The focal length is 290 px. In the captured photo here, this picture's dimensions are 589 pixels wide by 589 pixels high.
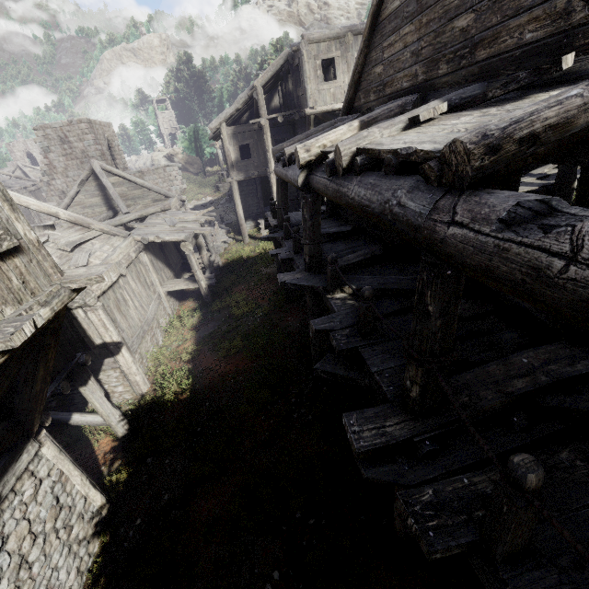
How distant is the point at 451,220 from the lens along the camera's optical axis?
2234 mm

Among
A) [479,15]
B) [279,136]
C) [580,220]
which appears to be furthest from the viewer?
[279,136]

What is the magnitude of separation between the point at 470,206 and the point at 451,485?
8.15 feet

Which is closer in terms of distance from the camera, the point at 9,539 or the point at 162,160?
the point at 9,539

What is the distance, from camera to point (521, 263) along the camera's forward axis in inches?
65.1

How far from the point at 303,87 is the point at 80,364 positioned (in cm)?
1568

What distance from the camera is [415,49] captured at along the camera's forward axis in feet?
18.6

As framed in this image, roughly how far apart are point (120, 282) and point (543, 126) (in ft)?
41.9

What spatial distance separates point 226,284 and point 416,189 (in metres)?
14.3

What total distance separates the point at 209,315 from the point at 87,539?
9.16m

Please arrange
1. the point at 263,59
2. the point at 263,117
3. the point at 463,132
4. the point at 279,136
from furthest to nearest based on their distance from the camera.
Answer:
1. the point at 263,59
2. the point at 279,136
3. the point at 263,117
4. the point at 463,132

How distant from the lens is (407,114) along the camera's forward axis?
4.24m

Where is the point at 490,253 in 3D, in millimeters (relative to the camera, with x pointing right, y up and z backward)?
(1233, 257, -1849)

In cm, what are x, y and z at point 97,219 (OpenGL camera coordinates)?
(-1225, 466, -1828)

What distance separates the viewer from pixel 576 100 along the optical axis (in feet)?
7.25

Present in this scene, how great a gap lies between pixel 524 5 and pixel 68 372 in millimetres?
10503

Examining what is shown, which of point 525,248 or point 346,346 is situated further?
point 346,346

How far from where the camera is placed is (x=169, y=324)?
15.0m

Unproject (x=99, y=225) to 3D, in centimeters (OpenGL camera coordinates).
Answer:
(-840, 296, -1270)

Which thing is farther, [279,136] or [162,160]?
[162,160]

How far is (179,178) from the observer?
28531 millimetres

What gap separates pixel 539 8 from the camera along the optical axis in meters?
3.42

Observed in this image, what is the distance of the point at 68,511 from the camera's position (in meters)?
6.00
